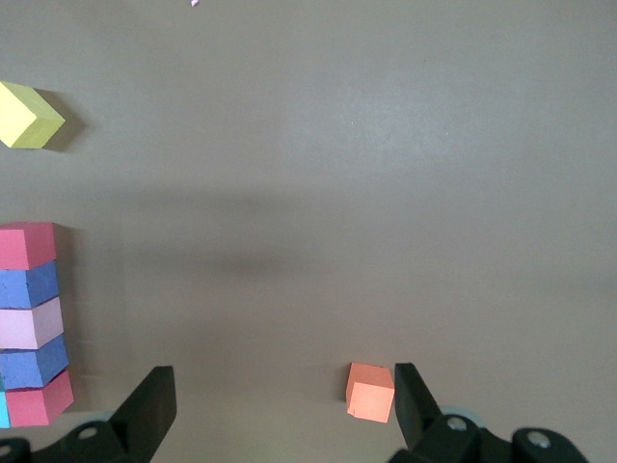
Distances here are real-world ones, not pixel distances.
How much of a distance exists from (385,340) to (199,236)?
336 mm

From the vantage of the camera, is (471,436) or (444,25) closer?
(471,436)

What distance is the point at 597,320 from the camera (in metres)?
0.581

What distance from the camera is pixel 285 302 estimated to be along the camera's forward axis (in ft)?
1.932

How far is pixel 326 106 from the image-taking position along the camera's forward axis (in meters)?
0.528

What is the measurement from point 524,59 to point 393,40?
18.2cm

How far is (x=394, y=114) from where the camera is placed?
20.76 inches

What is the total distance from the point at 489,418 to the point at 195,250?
558 mm

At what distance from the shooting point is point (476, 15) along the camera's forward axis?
1.636 ft

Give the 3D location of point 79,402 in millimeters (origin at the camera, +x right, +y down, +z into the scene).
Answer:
(-399, 293, 638)

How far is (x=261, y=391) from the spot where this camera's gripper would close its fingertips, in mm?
507

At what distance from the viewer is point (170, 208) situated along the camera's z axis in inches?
22.22

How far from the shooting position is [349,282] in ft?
1.900

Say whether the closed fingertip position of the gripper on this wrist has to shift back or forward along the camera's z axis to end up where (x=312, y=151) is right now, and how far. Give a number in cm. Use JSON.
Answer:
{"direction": "forward", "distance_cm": 37.7}

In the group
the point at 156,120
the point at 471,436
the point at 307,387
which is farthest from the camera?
the point at 307,387

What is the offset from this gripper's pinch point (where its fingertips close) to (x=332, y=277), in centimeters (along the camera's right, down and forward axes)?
(4.4, 0.9, 41.5)

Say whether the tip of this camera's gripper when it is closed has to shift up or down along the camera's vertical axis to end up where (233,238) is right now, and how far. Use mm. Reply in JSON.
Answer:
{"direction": "up", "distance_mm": 51}

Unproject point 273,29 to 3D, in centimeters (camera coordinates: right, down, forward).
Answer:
(-5.1, -28.0, 50.9)

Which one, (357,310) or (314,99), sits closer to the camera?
(314,99)

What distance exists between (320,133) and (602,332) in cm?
54.0

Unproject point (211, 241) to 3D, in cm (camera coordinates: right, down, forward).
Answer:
(-15.2, 1.3, 57.2)

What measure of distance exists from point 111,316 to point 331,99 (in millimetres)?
486

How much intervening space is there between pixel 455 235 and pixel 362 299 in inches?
6.76

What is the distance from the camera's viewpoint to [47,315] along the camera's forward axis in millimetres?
573

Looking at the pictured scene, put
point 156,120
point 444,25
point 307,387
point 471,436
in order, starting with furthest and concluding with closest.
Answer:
1. point 307,387
2. point 156,120
3. point 444,25
4. point 471,436

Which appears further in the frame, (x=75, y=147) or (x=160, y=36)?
(x=75, y=147)

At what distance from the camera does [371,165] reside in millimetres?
543
